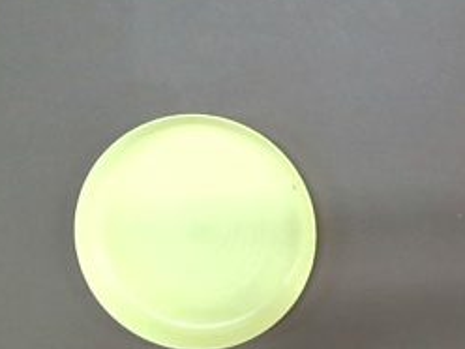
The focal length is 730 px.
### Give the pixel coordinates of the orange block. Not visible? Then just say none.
none

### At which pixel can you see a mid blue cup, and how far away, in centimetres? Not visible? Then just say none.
none

